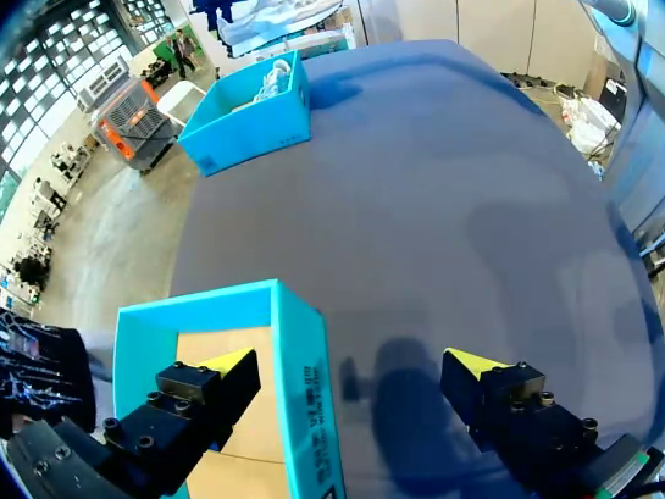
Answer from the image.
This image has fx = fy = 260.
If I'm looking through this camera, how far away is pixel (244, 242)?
46.6 centimetres
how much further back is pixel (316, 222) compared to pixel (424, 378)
15.9 centimetres
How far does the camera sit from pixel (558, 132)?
40.7 centimetres
